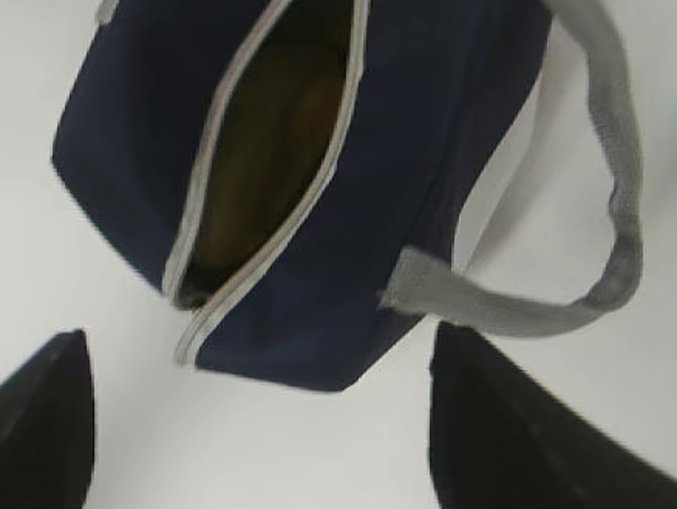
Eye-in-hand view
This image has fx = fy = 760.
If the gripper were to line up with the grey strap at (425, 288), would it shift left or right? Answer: right
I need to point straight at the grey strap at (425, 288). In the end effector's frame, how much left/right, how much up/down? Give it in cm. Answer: right by 5.6, down by 4.7
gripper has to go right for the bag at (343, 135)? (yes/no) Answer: Yes
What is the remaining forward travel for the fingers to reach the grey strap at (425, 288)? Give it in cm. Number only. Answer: 11.2
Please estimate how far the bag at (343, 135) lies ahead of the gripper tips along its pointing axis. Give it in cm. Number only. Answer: 15.9
